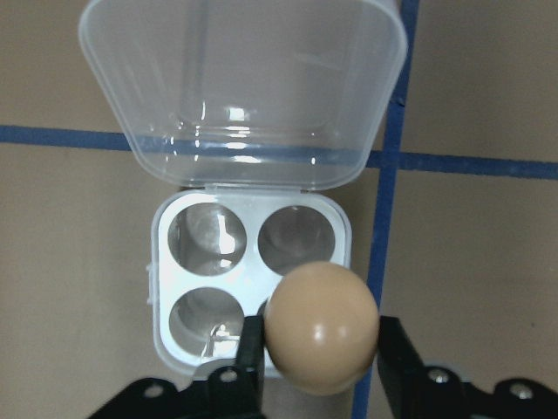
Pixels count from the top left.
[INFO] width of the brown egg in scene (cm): 3.9
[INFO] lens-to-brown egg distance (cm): 13.5
